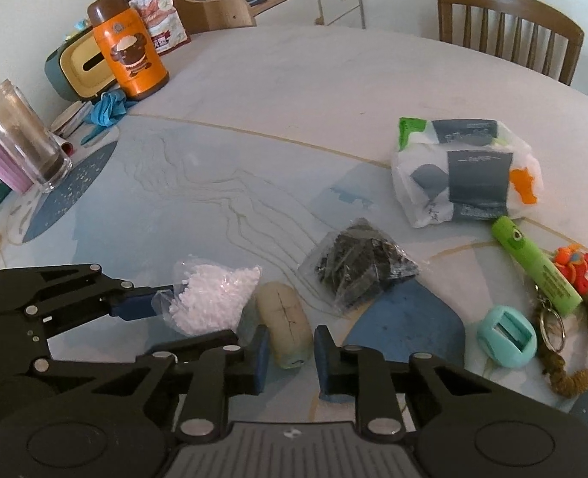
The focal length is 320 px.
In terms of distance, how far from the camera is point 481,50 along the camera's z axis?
0.740 metres

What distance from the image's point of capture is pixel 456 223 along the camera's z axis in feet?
0.681

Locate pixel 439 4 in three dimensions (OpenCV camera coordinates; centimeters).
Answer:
(42.3, -69.1, 67.3)

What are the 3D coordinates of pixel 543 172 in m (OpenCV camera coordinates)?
(0.222, -0.063, 0.216)

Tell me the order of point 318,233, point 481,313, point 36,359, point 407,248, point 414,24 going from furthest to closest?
point 414,24, point 318,233, point 407,248, point 481,313, point 36,359

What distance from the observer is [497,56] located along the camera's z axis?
72.4 cm

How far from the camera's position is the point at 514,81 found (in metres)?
0.300

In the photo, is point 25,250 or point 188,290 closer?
point 188,290

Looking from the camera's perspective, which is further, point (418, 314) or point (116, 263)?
point (116, 263)

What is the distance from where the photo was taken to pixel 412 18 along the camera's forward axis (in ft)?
2.856

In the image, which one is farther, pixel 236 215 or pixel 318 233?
pixel 236 215

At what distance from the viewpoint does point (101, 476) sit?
3.4 cm

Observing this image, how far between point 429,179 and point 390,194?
0.138 feet

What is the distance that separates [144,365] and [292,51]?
1.553 feet

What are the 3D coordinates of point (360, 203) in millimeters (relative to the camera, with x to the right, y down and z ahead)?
(49, -26, 235)

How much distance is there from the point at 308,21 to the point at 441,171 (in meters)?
0.752

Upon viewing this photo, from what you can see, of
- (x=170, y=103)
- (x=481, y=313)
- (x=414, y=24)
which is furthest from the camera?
(x=414, y=24)

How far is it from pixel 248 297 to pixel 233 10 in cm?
64.8

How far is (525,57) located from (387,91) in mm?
810

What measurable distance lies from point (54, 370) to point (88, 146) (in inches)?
16.80

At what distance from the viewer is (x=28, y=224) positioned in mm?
340

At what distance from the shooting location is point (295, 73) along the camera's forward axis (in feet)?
1.236

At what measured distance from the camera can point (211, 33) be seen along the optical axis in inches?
23.09
